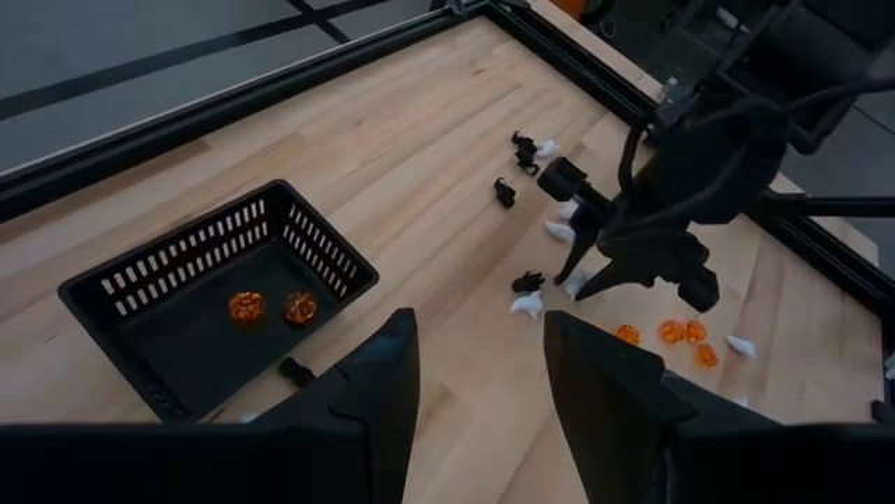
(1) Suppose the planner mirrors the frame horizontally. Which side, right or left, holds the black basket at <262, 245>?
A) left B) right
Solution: B
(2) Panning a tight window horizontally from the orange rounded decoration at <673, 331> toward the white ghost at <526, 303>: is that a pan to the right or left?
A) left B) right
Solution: A
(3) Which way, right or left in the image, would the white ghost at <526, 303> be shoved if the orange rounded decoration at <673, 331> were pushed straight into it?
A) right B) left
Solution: B
